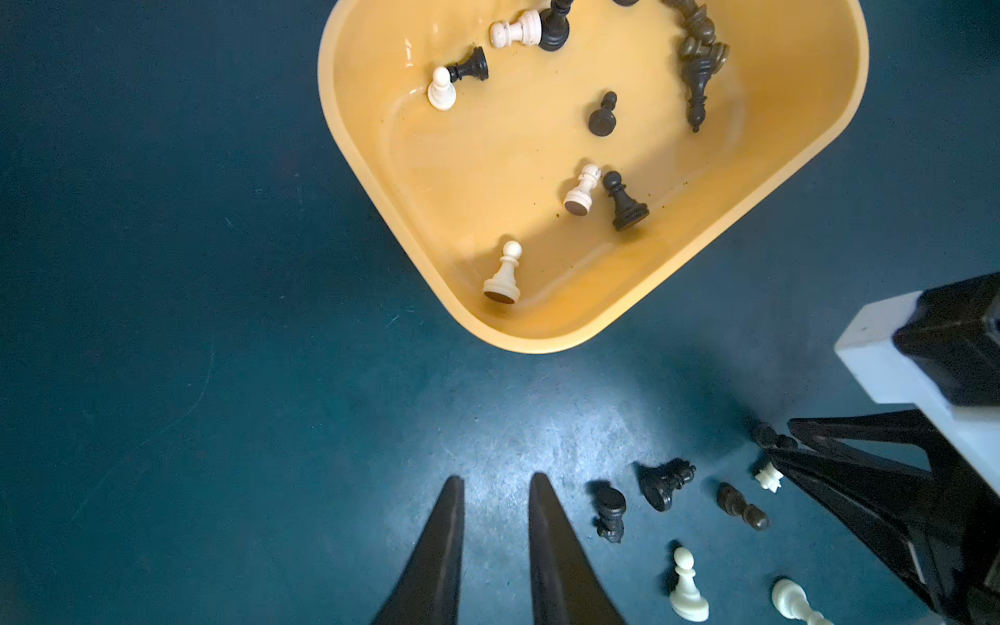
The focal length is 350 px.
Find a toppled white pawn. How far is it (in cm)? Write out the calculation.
Location: (501, 289)
Opposite edges: (501, 302), (503, 245)
Size in the image = √((503 - 501)² + (302 - 245)²) = 57 px
Actual size ≈ 3.1 cm
Depth = focal length × actual size / size in the image = 350 × 3.1 / 57 = 19.0 cm
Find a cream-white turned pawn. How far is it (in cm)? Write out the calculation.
Location: (522, 31)
Opposite edges: (489, 31), (541, 27)
Size in the image = √((541 - 489)² + (31 - 27)²) = 52 px
Actual size ≈ 2.9 cm
Depth = focal length × actual size / size in the image = 350 × 2.9 / 52 = 19.5 cm
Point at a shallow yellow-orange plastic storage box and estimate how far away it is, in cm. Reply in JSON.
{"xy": [466, 176], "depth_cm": 20.2}
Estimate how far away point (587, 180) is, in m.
0.20
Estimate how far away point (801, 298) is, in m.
0.23
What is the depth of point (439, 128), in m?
0.20
